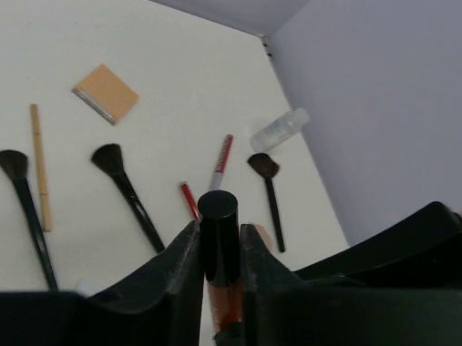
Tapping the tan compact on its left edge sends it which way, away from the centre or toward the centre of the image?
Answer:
Toward the centre.
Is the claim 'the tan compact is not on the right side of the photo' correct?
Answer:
Yes.
